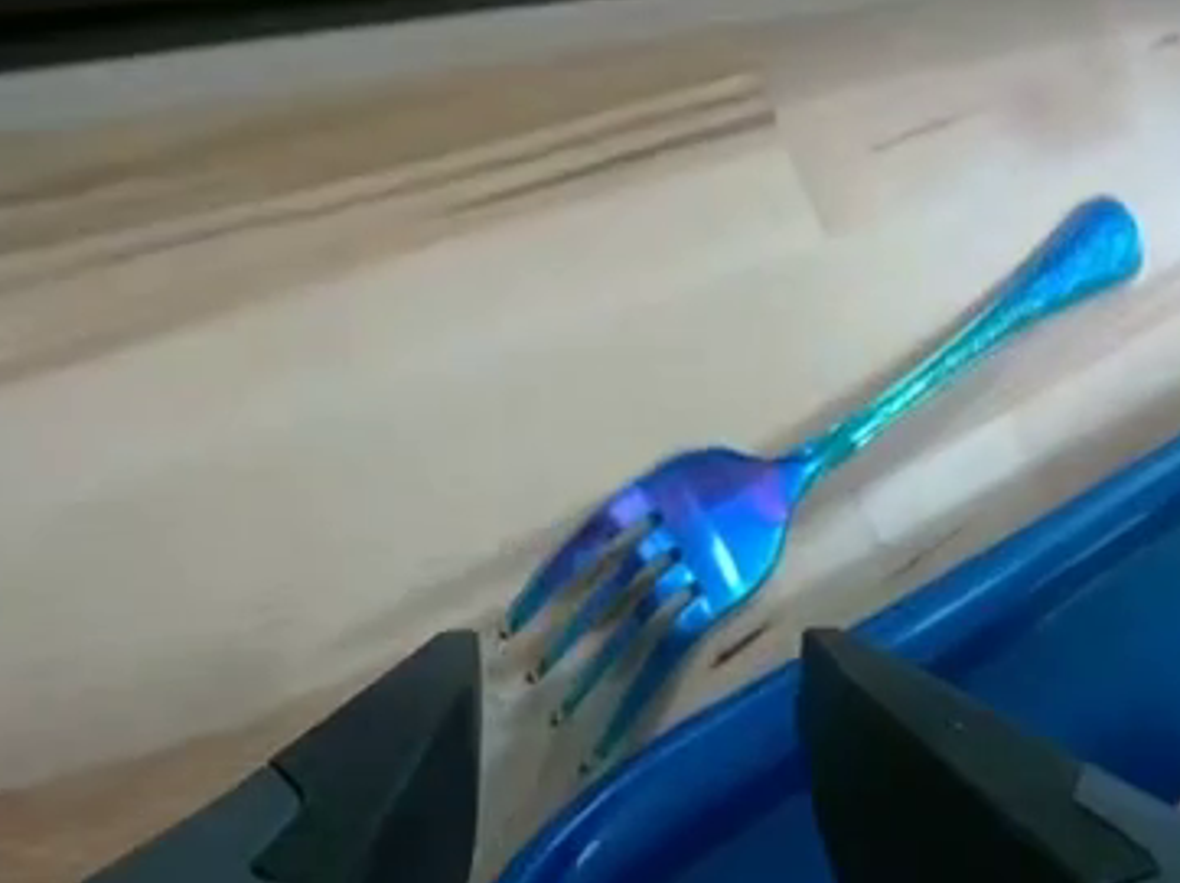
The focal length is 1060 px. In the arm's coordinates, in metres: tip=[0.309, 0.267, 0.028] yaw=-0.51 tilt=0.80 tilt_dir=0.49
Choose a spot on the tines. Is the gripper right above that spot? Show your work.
Tines: at (624, 594)
Going straight down, the gripper lands at: (512, 710)
Gap right in the image ≈ 0.017 m
Gap up in the image ≈ 0.017 m
Image right, in the arm's axes = (cos(yaw), sin(yaw)) = (cos(-0.51), sin(-0.51)) = (0.873, -0.488)
Image up, in the arm's axes = (-sin(yaw), cos(yaw)) = (0.488, 0.873)
Move = gap right · image right + gap up · image up = 0.017 · (0.873, -0.488) + 0.017 · (0.488, 0.873) = (0.023, 0.007) m
New position = tip + move = (0.309, 0.267) + (0.023, 0.007) = (0.332, 0.274) m
Length of the move = √(0.023² + 0.007²) = 0.024 m
Lined up (within 0.02 m)? 0.024 ≥ 0.02, so no
